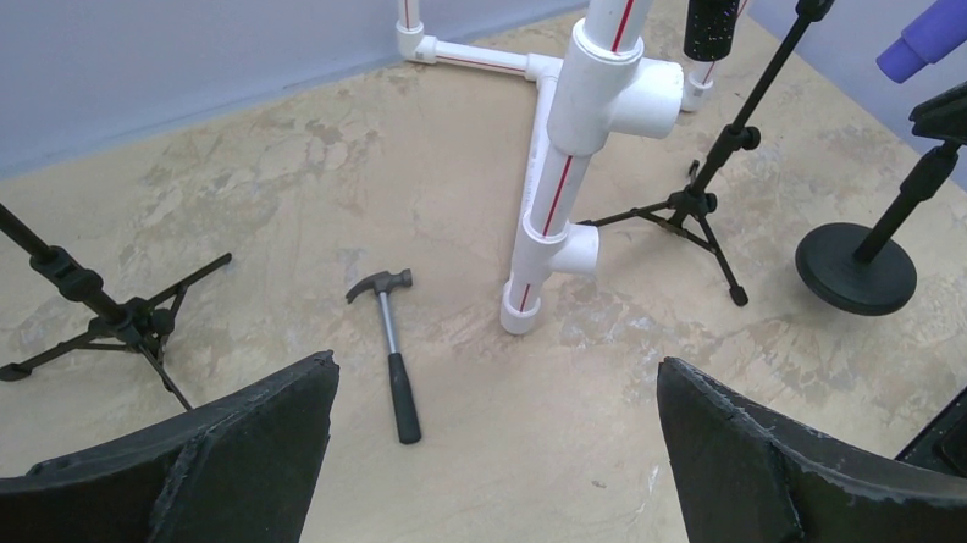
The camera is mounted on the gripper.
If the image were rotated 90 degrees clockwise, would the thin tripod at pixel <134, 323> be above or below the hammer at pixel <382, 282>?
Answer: above
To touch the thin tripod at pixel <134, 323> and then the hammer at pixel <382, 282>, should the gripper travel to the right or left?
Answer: right
